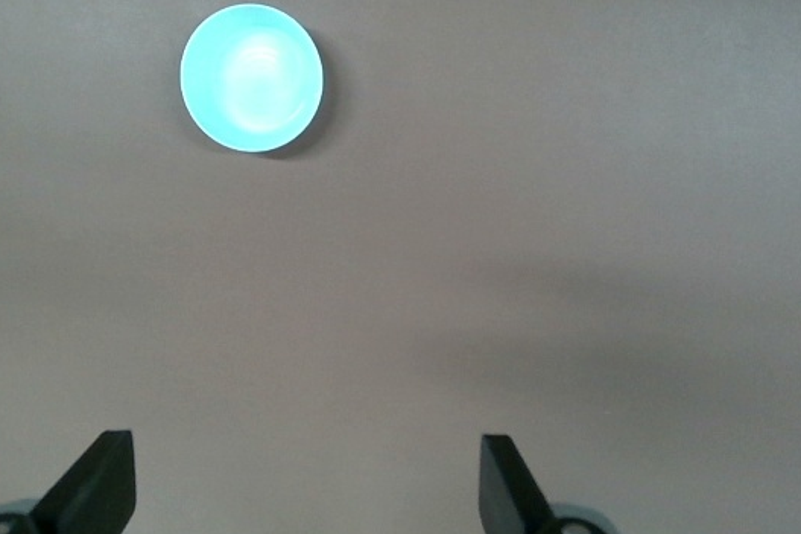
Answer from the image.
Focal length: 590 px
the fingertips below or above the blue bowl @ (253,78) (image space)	Below
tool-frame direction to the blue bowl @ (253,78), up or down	Up
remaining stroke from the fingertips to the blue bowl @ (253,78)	0.384 meters
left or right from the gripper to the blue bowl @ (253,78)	Left
